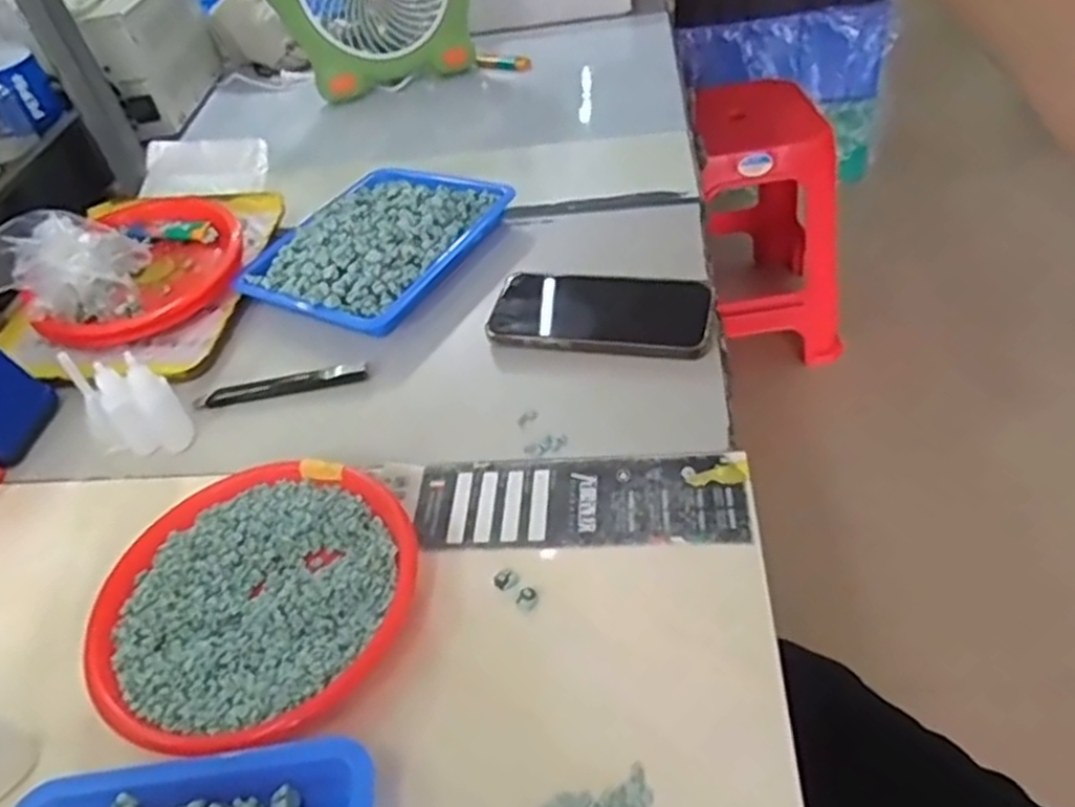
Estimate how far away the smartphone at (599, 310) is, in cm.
59.8
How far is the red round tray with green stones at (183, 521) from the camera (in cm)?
45.4
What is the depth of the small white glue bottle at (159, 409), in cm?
54.9
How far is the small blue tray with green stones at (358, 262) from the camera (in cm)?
69.5
